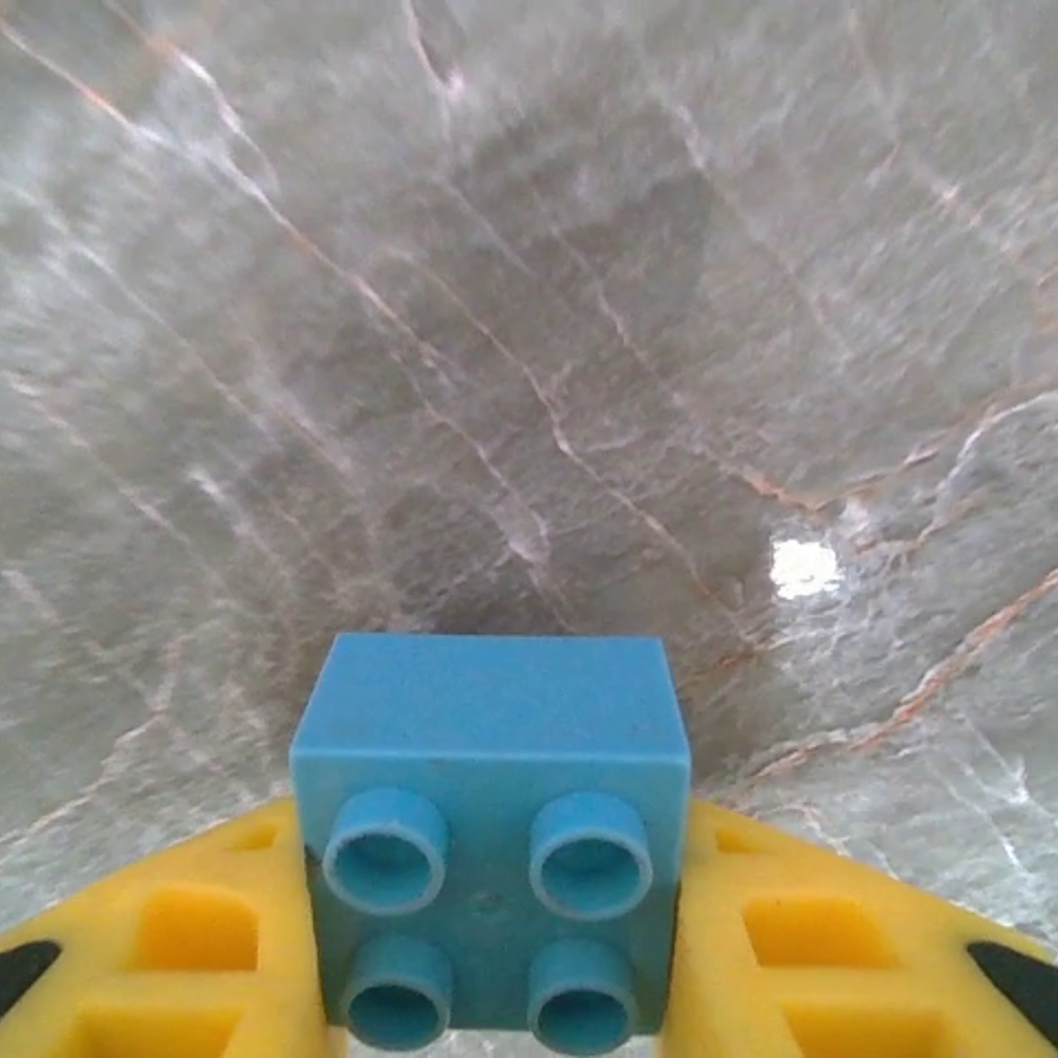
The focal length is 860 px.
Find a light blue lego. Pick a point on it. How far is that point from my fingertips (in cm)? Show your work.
Where the fingertips would meet: at (510, 845), depth ≈ 9.3 cm
Light blue lego: at (490, 783), depth ≈ 6.8 cm
Ahead = object depth - fingertip depth = 6.8 - 9.3 = -2.5 cm
Right of the fingertips ≈ -0.2 cm
Down from the fingertips ≈ -1.4 cm
Total distance = √(ahead² + right² + down²) = √((-2.5)² + (-0.2)² + (-1.4)²) = 2.9 cm
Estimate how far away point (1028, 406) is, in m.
0.088
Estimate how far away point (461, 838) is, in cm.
7.0
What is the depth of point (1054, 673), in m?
0.097
